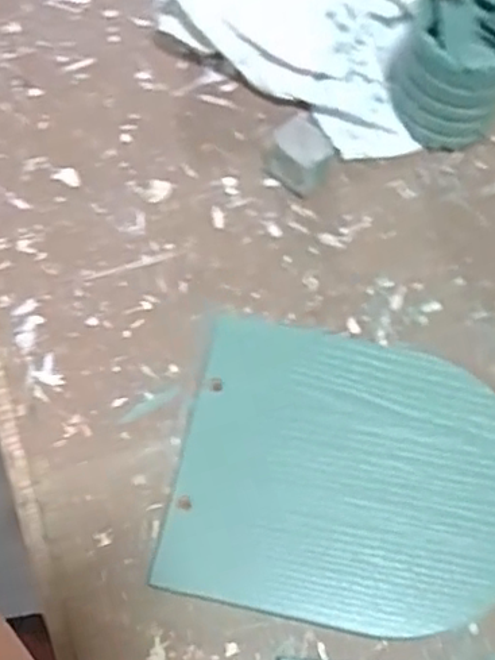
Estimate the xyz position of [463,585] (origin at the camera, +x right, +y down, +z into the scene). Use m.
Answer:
(0.100, 0.117, 0.348)

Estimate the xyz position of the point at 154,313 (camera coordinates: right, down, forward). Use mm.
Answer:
(-51, -8, 429)

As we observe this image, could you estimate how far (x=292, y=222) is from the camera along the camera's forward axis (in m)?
0.456

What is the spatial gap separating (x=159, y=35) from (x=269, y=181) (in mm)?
125

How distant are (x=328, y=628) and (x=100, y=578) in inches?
4.40

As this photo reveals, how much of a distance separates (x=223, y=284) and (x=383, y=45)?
0.591 feet

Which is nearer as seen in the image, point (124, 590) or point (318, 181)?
point (124, 590)

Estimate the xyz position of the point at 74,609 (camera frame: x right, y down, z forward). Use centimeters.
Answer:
(-8.2, 13.3, 35.2)

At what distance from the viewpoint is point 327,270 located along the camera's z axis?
0.441 m

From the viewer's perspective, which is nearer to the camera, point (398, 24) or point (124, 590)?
point (124, 590)

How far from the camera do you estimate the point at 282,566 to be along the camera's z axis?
0.356 meters

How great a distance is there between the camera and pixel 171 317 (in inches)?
16.85

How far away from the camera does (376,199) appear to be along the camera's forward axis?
46.3 centimetres

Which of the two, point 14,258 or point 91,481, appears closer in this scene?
point 91,481

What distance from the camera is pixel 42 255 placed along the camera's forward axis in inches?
17.61

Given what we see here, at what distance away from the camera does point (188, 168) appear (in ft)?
1.557

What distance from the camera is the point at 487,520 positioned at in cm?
36.2

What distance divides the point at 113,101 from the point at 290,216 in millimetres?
134

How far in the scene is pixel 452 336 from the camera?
0.421 metres

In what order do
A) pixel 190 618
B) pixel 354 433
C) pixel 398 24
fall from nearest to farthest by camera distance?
pixel 190 618 < pixel 354 433 < pixel 398 24

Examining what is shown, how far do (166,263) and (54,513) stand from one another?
0.500ft

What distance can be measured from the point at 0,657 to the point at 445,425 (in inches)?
9.44

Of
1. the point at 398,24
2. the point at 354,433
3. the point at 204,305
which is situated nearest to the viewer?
the point at 354,433
